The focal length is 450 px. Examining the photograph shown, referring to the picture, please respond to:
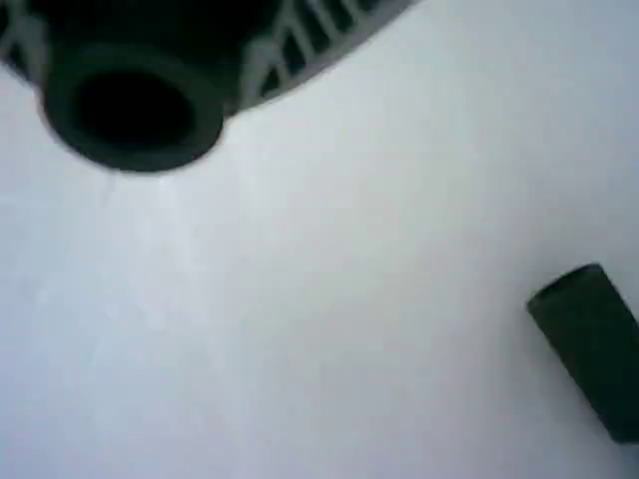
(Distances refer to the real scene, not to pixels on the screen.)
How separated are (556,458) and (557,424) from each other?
19 mm

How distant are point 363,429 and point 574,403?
0.105 m

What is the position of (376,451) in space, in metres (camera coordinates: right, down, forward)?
(0.024, 0.110, 0.235)

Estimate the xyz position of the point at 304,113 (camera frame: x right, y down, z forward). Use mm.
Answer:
(-12, -59, 210)

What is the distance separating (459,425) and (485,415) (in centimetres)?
1.4

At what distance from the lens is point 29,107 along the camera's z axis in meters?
0.219

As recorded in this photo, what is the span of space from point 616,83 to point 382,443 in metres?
0.203

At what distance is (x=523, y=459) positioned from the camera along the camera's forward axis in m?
0.229

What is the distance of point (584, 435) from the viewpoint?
22.4cm

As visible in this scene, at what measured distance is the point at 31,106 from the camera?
0.717 feet

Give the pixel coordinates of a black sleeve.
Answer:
(136,115)

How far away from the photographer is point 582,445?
0.738 ft

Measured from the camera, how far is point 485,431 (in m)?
0.228

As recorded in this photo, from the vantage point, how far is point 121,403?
0.796ft

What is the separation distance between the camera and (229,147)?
8.48 inches
